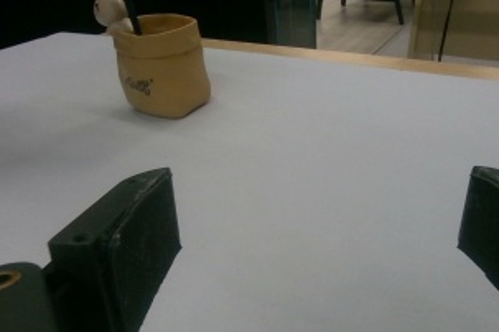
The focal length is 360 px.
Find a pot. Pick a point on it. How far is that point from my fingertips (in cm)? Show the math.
Where the fingertips would meet: at (322, 217), depth ≈ 11.2 cm
Pot: at (162, 69), depth ≈ 31.0 cm
Ahead = object depth - fingertip depth = 31.0 - 11.2 = 19.8 cm
Right of the fingertips ≈ -12.3 cm
Down from the fingertips ≈ -11.7 cm
Total distance = √(ahead² + right² + down²) = √(19.8² + (-12.3)² + (-11.7)²) = 26.1 cm
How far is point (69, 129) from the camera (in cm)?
33.8
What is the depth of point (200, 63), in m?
0.333
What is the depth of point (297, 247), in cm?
20.4
